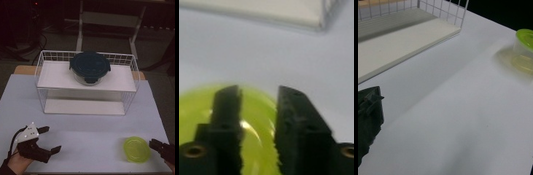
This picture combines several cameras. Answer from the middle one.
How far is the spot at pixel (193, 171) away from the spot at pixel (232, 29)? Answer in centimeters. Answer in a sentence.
The distance of the spot at pixel (193, 171) from the spot at pixel (232, 29) is about 28.3 centimeters.
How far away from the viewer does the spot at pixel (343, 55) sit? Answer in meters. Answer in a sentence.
The camera is separated from the spot at pixel (343, 55) by 0.272 meters.
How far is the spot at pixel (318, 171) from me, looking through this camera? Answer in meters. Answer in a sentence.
The z-distance from the camera to the spot at pixel (318, 171) is 0.075 meters.
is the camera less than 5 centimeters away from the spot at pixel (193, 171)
No
